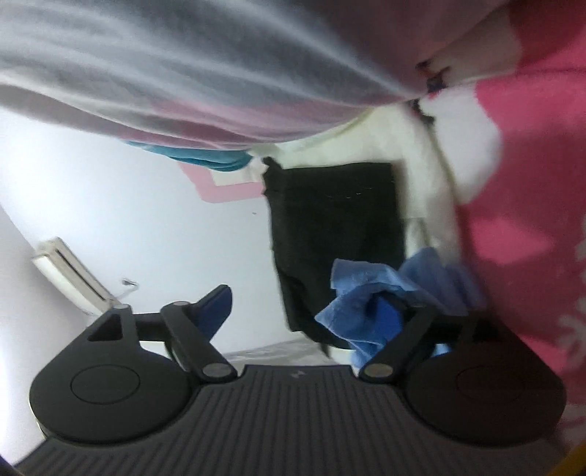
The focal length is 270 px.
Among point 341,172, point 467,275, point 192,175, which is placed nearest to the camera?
point 467,275

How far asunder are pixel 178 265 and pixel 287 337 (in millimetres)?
864

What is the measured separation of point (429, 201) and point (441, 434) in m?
0.11

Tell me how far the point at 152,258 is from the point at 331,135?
1.60 meters

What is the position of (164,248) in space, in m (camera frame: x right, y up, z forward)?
(-0.764, -0.090, 1.441)

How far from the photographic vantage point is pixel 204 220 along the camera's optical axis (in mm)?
1341

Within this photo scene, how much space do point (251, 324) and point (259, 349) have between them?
17.4 centimetres

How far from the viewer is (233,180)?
1.22 m

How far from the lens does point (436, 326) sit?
0.250 feet

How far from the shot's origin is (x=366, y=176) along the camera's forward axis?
164 millimetres

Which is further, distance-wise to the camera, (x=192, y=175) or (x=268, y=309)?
(x=268, y=309)

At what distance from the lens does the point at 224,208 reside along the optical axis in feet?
4.31

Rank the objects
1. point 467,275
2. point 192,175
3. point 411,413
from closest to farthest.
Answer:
1. point 411,413
2. point 467,275
3. point 192,175

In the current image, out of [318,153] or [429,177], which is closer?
[429,177]

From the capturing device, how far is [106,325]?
6.9 centimetres

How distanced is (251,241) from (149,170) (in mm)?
652

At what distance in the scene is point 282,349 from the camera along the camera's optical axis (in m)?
1.66

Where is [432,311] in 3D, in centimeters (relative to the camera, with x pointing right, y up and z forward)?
(4.6, -2.7, 8.3)

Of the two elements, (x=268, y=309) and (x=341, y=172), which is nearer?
(x=341, y=172)

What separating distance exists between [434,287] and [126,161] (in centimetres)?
137.4

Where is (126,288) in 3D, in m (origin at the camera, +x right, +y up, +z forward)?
(-1.254, -0.409, 1.683)

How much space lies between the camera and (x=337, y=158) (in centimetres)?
18.9

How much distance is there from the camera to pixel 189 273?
156.5cm
